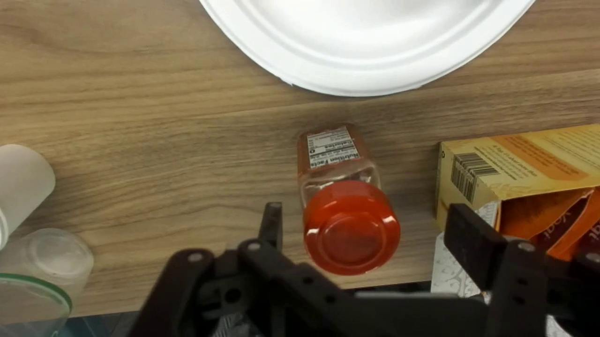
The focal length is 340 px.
Input: For this image, is the bottle at column 351, row 229 less than 40 cm away from the camera? (yes/no)
Output: yes
Input: From the camera's point of view, is the spot at pixel column 532, row 138 or the spot at pixel column 379, row 277 farther away?
Output: the spot at pixel column 379, row 277
Input: Out of the spot at pixel column 4, row 120 and the spot at pixel column 413, row 280, which is closer in?
Output: the spot at pixel column 4, row 120
Input: Would you say the spot at pixel column 62, row 210 or the tray at column 356, row 79 is farther from the camera?
Output: the spot at pixel column 62, row 210
